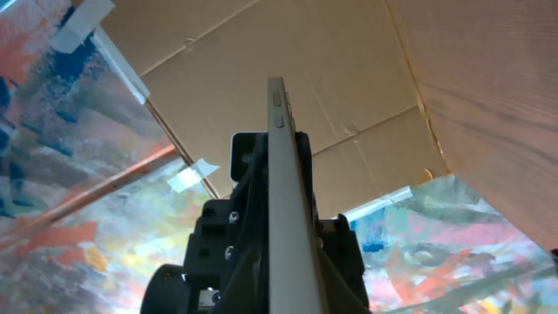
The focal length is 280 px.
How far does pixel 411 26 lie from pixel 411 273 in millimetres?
724

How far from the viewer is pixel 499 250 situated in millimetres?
819

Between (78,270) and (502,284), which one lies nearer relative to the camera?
(502,284)

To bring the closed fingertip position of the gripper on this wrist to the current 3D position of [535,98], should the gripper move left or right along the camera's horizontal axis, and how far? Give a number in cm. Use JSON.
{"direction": "right", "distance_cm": 28.1}

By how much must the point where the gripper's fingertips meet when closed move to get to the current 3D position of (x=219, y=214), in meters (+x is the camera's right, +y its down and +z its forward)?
(-0.034, 0.000, 0.073)

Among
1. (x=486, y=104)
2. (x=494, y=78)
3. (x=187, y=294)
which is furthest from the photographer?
(x=486, y=104)

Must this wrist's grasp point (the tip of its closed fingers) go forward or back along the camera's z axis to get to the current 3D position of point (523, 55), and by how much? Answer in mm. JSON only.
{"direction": "forward", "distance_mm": 197}

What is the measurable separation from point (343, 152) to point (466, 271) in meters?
0.563

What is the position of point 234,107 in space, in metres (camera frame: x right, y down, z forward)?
(-0.102, -0.118, 0.702)

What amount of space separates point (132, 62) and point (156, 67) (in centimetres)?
5.7

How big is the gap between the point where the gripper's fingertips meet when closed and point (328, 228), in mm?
93

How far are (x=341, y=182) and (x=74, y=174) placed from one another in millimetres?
753

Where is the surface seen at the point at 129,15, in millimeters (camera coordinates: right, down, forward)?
(-329, -314, 629)

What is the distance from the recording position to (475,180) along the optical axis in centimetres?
57.1

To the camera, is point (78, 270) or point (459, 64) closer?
point (459, 64)

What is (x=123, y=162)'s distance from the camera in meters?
0.778

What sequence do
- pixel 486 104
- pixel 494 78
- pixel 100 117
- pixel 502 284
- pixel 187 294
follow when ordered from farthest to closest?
pixel 502 284 → pixel 100 117 → pixel 486 104 → pixel 494 78 → pixel 187 294

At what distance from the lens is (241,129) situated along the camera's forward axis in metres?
0.720

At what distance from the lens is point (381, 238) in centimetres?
83.4

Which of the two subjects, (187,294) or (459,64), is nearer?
(187,294)

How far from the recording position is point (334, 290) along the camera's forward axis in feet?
0.220

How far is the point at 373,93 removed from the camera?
67.1 centimetres

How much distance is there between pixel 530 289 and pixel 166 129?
117.1 cm

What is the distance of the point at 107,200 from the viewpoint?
0.829 meters

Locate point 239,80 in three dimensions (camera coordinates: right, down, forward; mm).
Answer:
(-88, -178, 675)

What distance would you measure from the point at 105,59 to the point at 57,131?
25.3 centimetres

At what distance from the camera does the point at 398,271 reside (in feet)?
2.882
